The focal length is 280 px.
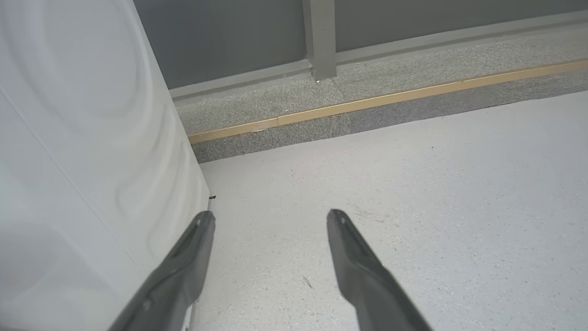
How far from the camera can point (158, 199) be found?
0.477 meters

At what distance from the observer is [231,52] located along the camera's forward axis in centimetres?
100.6

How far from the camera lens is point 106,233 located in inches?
12.79

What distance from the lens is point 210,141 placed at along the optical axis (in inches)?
36.54

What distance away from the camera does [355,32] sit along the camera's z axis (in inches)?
42.32

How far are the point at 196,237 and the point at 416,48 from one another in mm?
1231

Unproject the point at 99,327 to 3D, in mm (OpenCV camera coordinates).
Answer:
(-278, 232, 363)

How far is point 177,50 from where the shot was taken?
96.5 cm

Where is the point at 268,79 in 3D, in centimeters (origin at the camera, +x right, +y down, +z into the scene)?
(-9.8, -31.9, 105.7)

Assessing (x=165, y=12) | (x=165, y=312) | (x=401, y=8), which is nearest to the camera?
(x=165, y=312)

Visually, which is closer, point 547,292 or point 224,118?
point 547,292

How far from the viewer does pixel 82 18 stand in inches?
13.91

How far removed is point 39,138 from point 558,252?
82.8 cm

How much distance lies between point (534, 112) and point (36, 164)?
1.236 m

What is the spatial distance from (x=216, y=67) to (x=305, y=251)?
751 mm

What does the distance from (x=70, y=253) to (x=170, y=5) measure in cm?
87.8

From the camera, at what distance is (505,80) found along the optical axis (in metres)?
0.961

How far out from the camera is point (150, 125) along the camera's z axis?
0.499m

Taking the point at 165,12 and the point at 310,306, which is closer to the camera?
the point at 310,306

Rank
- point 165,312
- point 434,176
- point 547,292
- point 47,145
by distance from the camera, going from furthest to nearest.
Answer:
point 434,176
point 547,292
point 47,145
point 165,312

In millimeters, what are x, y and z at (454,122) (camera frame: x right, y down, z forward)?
(521, -137, 958)

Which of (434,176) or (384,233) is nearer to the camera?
(384,233)

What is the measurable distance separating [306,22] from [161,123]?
2.216 ft
